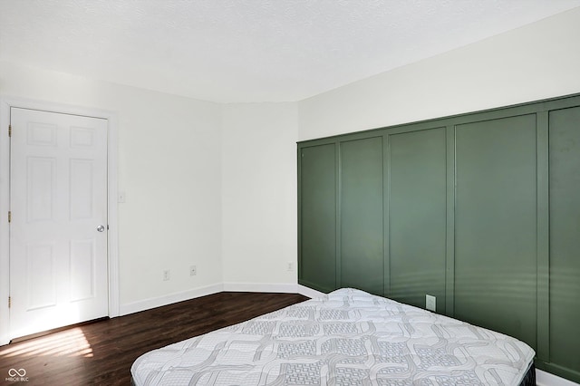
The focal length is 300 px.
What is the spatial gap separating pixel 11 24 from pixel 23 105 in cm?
91

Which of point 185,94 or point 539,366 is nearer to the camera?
point 539,366

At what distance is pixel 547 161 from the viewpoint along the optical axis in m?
2.00

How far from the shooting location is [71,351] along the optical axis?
2.53m

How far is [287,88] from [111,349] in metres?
3.05

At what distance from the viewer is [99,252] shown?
3.16 metres

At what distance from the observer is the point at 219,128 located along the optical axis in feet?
13.3

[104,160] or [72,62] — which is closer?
[72,62]

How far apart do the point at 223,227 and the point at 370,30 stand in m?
2.95

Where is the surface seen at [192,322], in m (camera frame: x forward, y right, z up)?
(3.08, -1.00, -1.32)

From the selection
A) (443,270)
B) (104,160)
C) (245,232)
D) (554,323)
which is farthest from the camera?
(245,232)

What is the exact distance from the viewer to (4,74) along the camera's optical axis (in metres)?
2.65

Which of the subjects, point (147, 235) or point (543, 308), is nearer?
point (543, 308)

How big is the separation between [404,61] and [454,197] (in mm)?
1281

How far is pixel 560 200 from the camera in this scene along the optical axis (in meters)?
1.97

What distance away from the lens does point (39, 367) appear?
2291mm

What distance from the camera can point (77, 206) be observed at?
3.04 meters

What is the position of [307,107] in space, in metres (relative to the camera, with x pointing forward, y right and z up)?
(3.79, 0.22, 1.08)

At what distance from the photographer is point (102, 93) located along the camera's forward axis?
3.16 metres

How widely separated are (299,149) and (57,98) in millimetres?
2590

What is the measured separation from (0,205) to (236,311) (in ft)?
7.90

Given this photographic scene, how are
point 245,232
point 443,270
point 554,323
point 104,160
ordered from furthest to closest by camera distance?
point 245,232
point 104,160
point 443,270
point 554,323

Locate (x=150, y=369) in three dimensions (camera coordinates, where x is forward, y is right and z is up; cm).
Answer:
(147, -68, -86)
